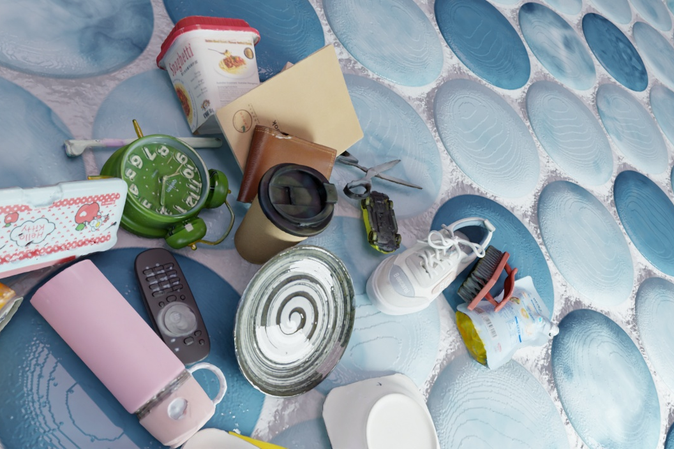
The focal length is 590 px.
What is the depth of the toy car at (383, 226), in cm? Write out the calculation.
Edges: (373, 191), (387, 253)
Actual size across the line of sight ≈ 9.3 cm
Apparent size = sqrt((387 - 373)^2 + (253 - 191)^2) = 64 px
Distance from the camera = focal length * actual size / apparent size = 590 * 9.3 / 64 = 85.7 cm
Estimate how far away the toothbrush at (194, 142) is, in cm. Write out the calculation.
Edges: (65, 148), (222, 143)
Actual size across the line of sight ≈ 19.2 cm
Apparent size = sqrt((222 - 65)^2 + (148 - 143)^2) = 157 px
Distance from the camera = focal length * actual size / apparent size = 590 * 19.2 / 157 = 72.2 cm
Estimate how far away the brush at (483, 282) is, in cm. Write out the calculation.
Edges: (508, 252), (468, 309)
Actual size across the line of sight ≈ 10.6 cm
Apparent size = sqrt((508 - 468)^2 + (309 - 252)^2) = 70 px
Distance from the camera = focal length * actual size / apparent size = 590 * 10.6 / 70 = 89.3 cm
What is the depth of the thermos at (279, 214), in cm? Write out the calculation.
Edges: (306, 165), (259, 264)
Actual size across the line of sight ≈ 13.0 cm
Apparent size = sqrt((306 - 259)^2 + (264 - 165)^2) = 110 px
Distance from the camera = focal length * actual size / apparent size = 590 * 13.0 / 110 = 69.7 cm
